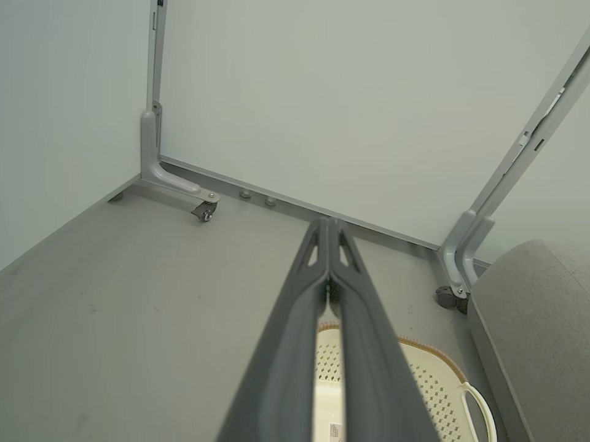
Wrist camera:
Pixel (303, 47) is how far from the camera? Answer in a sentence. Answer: The depth is 71.5 cm.
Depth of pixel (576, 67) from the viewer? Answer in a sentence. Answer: It's about 64.6 cm away.
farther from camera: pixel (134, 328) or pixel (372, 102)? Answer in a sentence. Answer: It's pixel (372, 102).
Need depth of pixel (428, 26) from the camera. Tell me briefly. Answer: About 65.0 cm from the camera.
